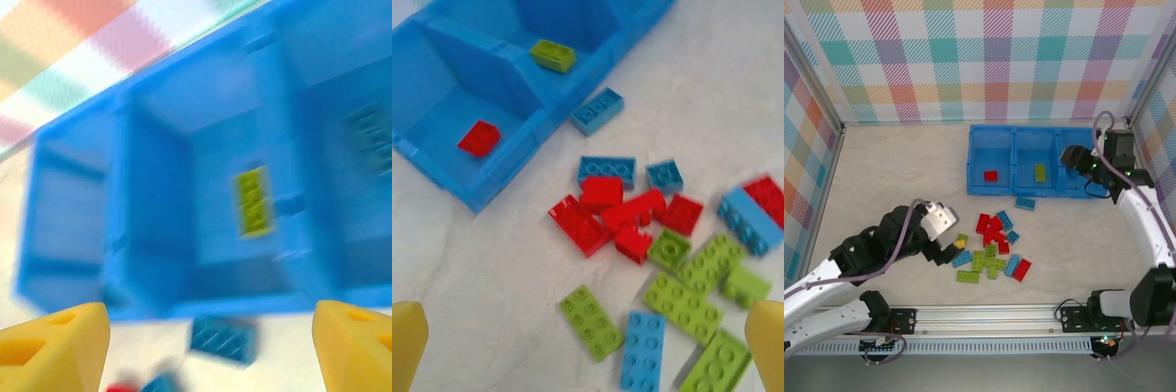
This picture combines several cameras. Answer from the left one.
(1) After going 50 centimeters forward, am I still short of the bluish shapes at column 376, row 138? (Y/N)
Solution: N
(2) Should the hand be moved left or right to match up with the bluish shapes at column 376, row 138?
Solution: right
